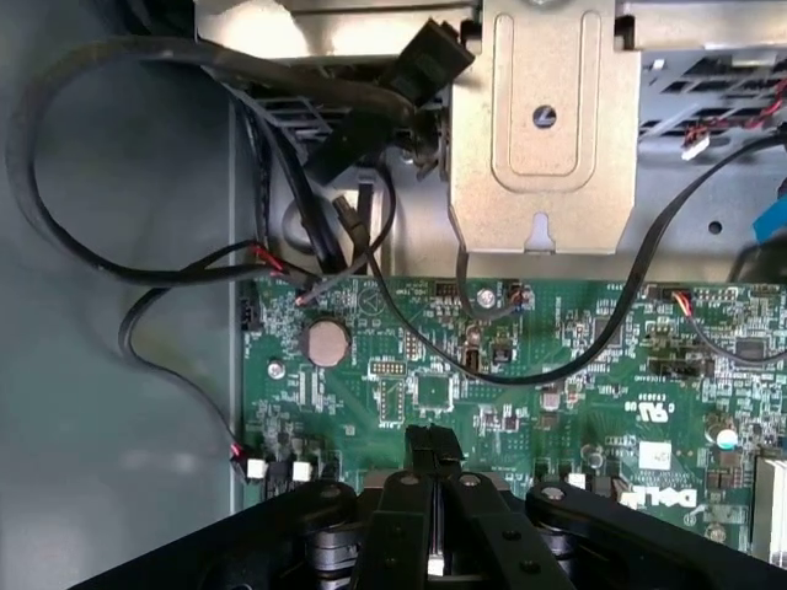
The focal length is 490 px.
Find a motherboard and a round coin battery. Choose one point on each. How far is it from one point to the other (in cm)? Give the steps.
Motherboard: at (518, 358), depth: about 21.3 cm
Round coin battery: at (326, 342), depth: about 21.7 cm
Offset in the image plane: about 8.5 cm
Depth offset = 21.7 - 21.3 = 0.4 cm
Total distance = sqrt(offset in the image plane^2 + depth offset^2) = sqrt(8.5^2 + 0.4^2) = 8.5 cm
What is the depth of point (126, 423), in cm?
14.6
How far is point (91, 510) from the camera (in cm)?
13.3
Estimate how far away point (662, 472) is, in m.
0.21
